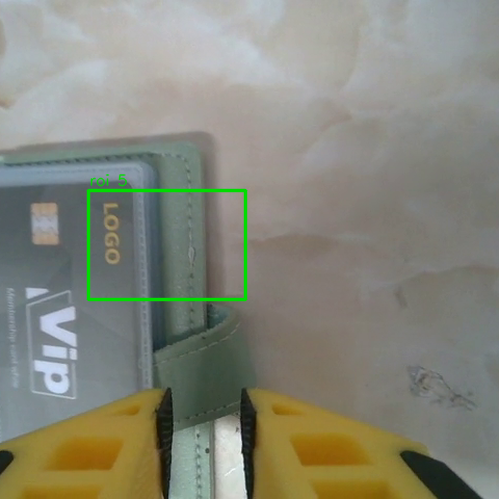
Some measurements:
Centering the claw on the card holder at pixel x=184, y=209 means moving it 6mm to the left and 36mm up.
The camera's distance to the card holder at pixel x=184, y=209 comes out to 108mm.
